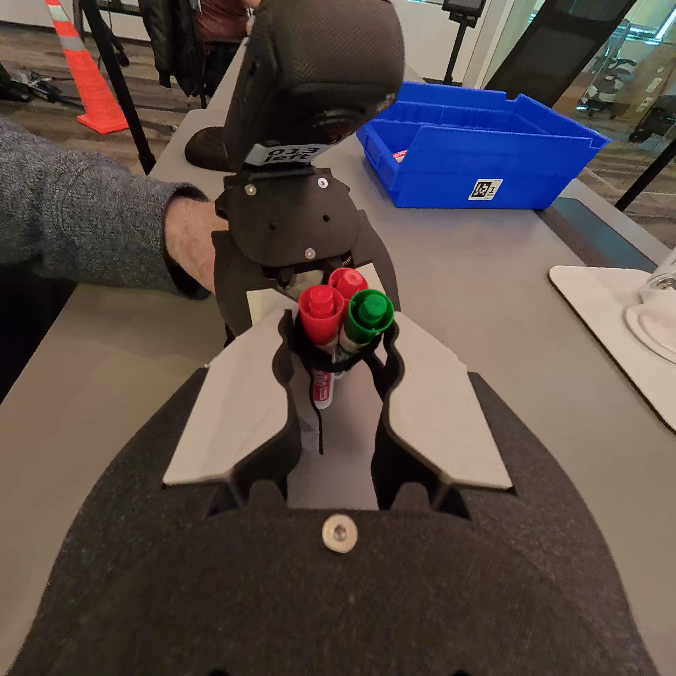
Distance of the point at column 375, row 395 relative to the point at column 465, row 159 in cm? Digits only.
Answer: 33.3
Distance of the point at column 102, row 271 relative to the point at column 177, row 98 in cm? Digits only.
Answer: 352.0
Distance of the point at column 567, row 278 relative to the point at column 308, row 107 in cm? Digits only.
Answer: 38.8
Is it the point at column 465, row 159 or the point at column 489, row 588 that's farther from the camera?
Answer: point at column 465, row 159
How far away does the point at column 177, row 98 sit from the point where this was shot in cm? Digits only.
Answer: 265.0
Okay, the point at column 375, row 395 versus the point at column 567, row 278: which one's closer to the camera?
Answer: point at column 375, row 395
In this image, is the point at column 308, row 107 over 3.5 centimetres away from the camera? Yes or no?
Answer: Yes.
